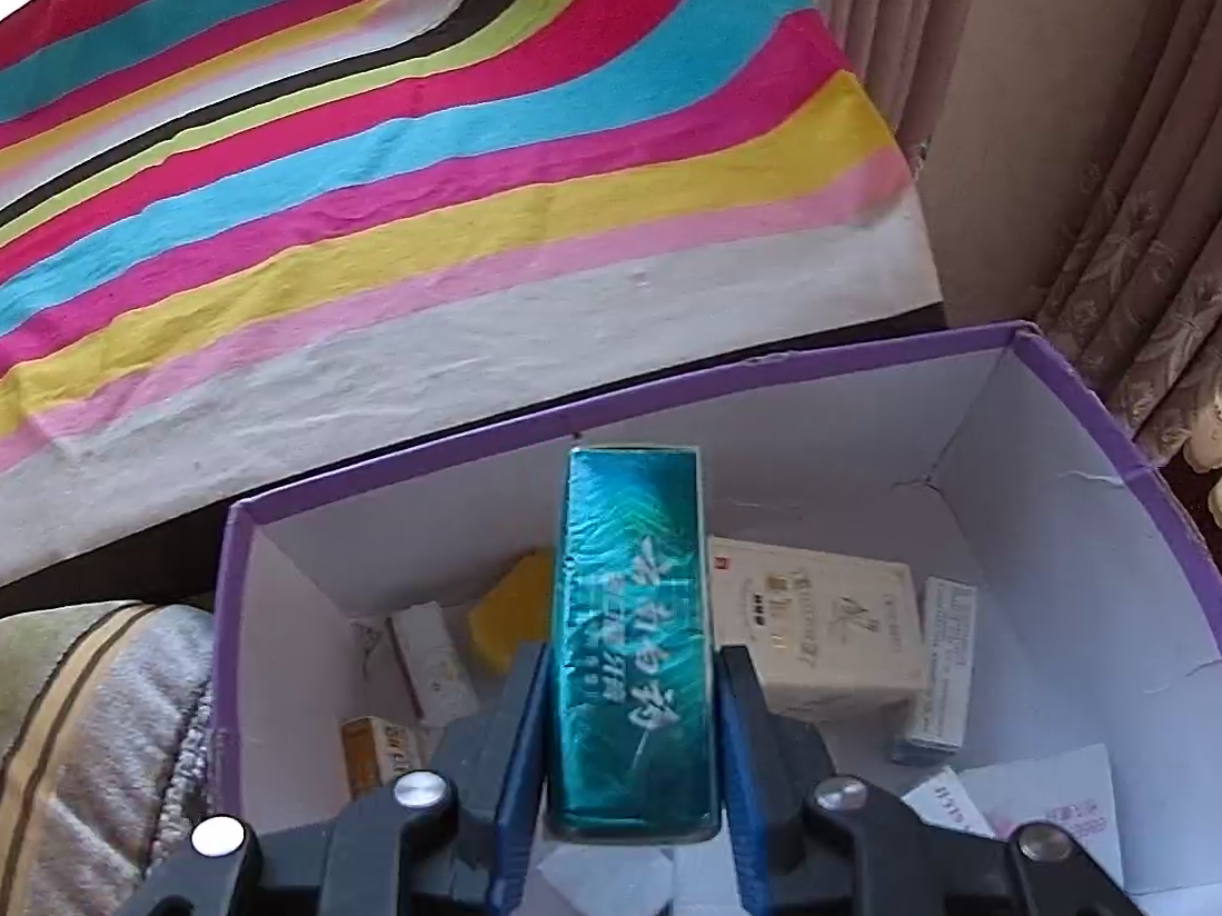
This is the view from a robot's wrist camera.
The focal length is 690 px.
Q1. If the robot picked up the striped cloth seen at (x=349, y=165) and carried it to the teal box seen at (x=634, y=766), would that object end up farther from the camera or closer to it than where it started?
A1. closer

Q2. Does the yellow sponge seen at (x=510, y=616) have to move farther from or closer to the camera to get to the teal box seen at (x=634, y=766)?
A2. closer

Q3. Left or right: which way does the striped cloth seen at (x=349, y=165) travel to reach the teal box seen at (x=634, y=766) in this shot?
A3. right

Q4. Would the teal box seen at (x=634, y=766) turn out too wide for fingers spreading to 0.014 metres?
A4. Yes.

